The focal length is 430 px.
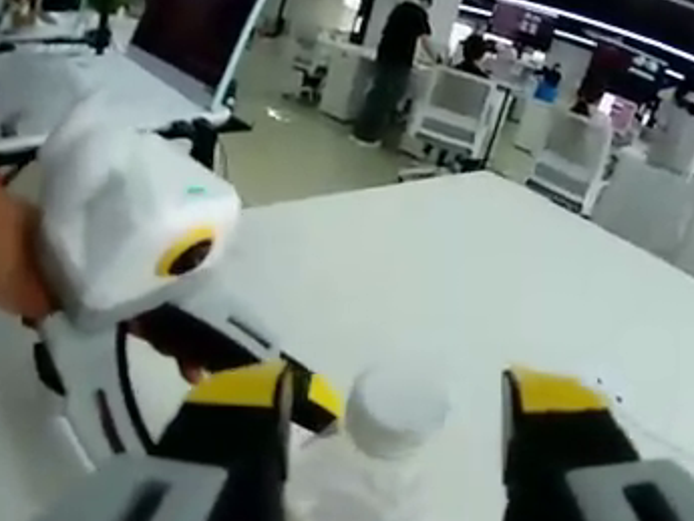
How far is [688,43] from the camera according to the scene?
3490 millimetres

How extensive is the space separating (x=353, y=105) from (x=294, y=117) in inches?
22.85

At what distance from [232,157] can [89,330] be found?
2704 millimetres

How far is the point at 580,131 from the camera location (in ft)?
6.899

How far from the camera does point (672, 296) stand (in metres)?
0.609

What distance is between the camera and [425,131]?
2791mm

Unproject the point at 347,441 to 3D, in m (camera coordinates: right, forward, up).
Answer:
(-0.001, 0.131, -0.060)

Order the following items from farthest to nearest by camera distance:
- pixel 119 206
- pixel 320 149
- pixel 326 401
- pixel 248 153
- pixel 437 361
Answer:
pixel 320 149
pixel 248 153
pixel 437 361
pixel 326 401
pixel 119 206

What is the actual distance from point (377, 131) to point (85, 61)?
3219 mm

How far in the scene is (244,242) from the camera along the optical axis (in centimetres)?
50.2

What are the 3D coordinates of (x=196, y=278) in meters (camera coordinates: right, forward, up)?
(-0.067, 0.179, -0.010)

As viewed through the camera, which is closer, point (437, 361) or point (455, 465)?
point (455, 465)

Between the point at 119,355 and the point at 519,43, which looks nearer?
the point at 119,355

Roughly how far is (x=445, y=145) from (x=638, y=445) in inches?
105.04

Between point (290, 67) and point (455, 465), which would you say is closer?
point (455, 465)

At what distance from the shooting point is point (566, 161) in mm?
2199

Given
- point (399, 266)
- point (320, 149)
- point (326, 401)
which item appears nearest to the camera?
point (326, 401)

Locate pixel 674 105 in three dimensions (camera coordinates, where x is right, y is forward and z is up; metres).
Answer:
(1.923, 1.798, 0.835)

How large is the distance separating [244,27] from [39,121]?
0.741ft

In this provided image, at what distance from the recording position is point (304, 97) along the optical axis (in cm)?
441.4

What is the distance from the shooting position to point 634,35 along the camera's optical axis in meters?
3.952

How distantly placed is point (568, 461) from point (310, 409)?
0.163 meters

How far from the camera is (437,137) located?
109.03 inches
